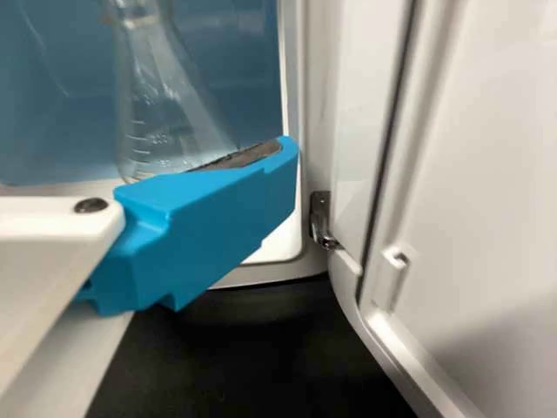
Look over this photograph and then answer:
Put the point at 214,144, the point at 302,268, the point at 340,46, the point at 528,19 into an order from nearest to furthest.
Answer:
1. the point at 528,19
2. the point at 340,46
3. the point at 302,268
4. the point at 214,144

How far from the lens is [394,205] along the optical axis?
0.441ft

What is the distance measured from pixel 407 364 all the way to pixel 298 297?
8.1 cm

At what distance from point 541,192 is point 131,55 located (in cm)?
32.6

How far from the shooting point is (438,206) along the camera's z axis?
4.75 inches

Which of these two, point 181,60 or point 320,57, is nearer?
point 320,57

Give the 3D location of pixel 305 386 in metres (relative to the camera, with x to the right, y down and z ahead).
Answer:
(0.016, 0.092, 0.198)

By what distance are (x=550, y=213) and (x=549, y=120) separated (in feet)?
0.072

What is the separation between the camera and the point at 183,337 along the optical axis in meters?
0.221

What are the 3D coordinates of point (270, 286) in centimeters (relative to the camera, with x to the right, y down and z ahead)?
(-0.3, 4.9, 24.3)

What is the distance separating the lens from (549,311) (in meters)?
0.098

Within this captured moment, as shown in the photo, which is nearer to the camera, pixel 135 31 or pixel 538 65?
pixel 538 65

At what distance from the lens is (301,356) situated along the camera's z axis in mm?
209

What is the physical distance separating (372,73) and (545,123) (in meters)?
0.052

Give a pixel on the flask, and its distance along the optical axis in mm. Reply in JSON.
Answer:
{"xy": [166, 97], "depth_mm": 348}

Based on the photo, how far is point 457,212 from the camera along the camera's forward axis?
0.114m

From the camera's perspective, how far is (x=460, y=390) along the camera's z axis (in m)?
0.148

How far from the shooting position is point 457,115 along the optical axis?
0.101 metres
